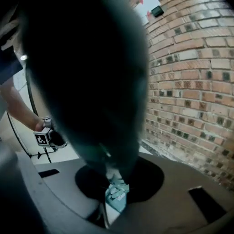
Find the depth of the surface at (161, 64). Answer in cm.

37.0

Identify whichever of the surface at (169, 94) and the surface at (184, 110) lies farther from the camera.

surface at (169, 94)

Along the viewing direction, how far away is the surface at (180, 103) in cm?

35.9

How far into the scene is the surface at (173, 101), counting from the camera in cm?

40.0

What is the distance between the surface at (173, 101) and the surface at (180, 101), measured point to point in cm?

5.4

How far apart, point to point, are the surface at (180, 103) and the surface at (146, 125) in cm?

44.0

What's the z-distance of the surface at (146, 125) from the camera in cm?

74.9

